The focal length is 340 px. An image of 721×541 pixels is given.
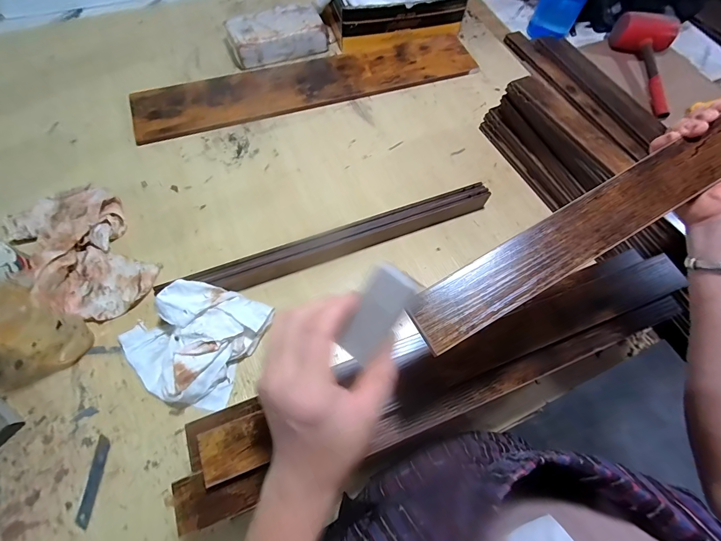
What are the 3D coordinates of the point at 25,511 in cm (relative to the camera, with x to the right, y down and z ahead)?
(-41.0, 29.5, 41.8)

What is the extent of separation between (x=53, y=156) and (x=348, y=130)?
0.560m

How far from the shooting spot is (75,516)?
42.0cm

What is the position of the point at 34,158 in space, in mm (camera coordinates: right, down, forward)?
(-606, -209, 636)

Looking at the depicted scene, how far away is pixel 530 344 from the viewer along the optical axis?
37.9 centimetres

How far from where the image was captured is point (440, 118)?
0.741 meters

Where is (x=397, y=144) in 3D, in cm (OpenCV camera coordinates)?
(7.6, -26.2, 70.8)

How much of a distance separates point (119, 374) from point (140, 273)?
6.27 inches

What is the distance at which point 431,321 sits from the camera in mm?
249

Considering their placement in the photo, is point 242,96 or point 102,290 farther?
point 242,96

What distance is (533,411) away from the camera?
500 millimetres

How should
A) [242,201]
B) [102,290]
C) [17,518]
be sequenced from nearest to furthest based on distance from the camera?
[17,518] < [102,290] < [242,201]

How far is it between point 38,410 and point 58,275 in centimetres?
18.9

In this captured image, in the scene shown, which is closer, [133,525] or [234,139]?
[133,525]

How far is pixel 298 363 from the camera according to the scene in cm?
21.4

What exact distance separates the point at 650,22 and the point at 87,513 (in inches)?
58.83

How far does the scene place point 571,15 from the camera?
906 millimetres

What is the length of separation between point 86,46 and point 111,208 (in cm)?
50.5

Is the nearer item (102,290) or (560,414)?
(102,290)

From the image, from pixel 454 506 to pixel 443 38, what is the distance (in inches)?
37.68

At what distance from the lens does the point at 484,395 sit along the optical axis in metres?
0.355

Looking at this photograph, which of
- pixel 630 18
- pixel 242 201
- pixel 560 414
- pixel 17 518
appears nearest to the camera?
pixel 17 518

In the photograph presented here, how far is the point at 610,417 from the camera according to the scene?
1332 millimetres
